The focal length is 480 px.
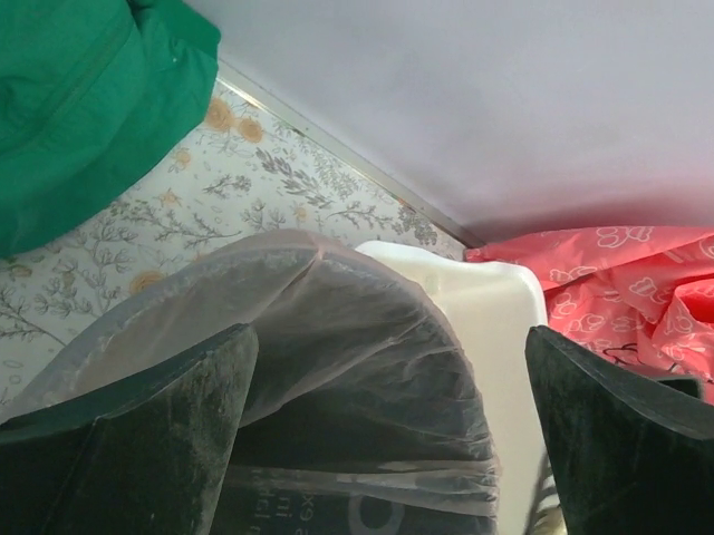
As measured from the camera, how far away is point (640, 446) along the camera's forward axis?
3.03 inches

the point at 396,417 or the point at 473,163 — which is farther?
the point at 473,163

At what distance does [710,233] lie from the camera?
0.525m

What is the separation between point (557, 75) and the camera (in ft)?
1.533

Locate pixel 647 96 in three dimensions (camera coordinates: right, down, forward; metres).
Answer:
(0.298, -0.176, 0.466)

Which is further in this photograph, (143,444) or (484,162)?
(484,162)

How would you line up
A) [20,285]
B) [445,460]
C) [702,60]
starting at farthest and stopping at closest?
[702,60]
[20,285]
[445,460]

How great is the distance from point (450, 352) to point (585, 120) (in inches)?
15.01

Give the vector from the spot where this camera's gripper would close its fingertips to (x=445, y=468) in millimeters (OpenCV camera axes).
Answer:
(41, 98, 128)

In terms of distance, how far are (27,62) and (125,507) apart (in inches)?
14.79

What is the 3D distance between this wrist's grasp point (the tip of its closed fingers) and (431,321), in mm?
113

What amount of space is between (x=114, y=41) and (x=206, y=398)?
1.224 ft

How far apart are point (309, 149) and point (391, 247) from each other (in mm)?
215

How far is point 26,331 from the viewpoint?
0.379 m

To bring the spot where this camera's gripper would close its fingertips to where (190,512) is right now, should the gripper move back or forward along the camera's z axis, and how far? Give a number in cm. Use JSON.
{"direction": "back", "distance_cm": 4.3}

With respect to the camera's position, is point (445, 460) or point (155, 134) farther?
point (155, 134)

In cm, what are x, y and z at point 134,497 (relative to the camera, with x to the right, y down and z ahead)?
(-3.8, 3.9, 8.4)

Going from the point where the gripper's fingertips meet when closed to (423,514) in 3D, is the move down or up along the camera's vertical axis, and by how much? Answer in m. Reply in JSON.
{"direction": "down", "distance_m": 0.128}

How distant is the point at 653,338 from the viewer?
0.647m

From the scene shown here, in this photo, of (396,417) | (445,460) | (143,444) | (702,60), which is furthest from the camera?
(702,60)

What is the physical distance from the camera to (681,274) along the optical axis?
1.842 feet

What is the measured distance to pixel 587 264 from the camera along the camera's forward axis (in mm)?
614

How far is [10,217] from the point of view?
34.9cm

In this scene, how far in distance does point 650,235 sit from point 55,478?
0.647 metres

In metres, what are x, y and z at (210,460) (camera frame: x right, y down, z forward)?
(-0.035, 0.046, 0.117)

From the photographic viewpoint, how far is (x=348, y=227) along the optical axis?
59.9 cm

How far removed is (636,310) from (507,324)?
0.221m
